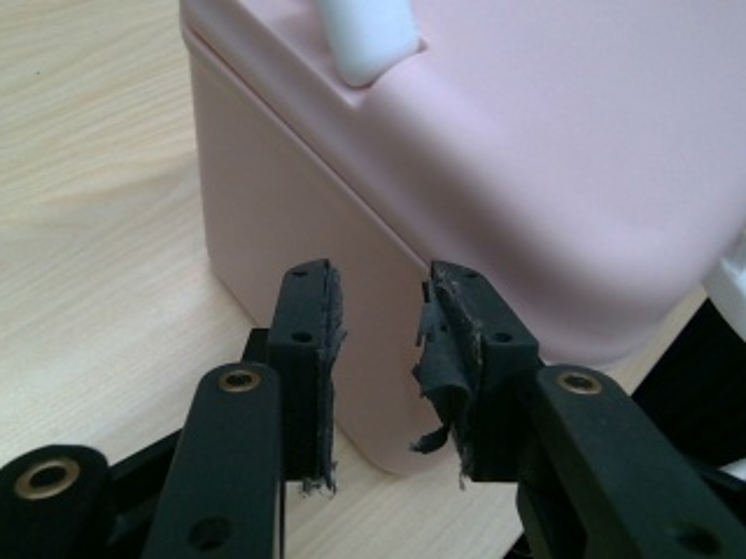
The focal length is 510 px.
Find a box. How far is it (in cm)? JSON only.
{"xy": [565, 152], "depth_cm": 10.2}
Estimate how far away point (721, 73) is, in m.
0.127
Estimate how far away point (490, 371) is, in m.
0.074
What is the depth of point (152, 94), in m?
0.310
